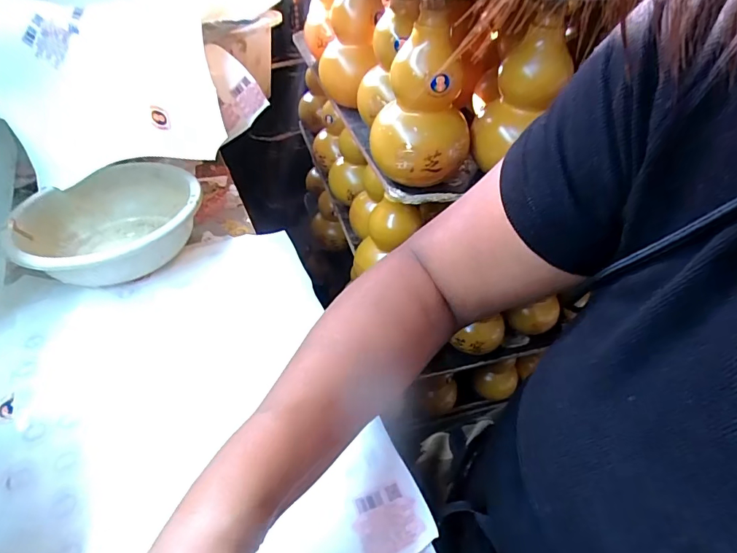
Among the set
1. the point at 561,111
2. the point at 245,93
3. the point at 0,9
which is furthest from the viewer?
the point at 245,93

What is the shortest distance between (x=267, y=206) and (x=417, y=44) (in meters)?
1.027

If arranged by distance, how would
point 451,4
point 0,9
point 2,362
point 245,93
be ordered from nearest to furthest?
point 451,4, point 2,362, point 0,9, point 245,93

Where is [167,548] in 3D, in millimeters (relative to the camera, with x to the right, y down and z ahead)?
(-80, 109, 179)

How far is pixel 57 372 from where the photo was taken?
1.318 feet

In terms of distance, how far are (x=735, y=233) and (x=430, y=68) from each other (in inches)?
12.51

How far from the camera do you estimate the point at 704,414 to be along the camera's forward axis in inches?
6.40

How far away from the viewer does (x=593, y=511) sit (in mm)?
193

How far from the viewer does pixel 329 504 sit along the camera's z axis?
0.320 meters

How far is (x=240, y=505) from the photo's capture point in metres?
0.187

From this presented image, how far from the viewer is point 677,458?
0.552 ft

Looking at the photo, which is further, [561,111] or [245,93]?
[245,93]

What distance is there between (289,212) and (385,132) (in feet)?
3.281

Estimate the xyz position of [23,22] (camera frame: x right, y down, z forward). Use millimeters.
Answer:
(-347, -254, 458)

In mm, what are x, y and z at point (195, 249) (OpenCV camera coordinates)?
(-201, -31, 525)

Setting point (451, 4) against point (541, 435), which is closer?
point (541, 435)

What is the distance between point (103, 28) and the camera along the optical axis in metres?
0.462

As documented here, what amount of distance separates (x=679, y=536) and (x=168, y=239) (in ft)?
1.478

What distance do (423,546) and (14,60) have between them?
601mm

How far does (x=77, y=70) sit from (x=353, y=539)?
1.732 feet

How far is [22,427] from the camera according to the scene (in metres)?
0.363

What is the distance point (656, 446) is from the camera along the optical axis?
17.4 centimetres
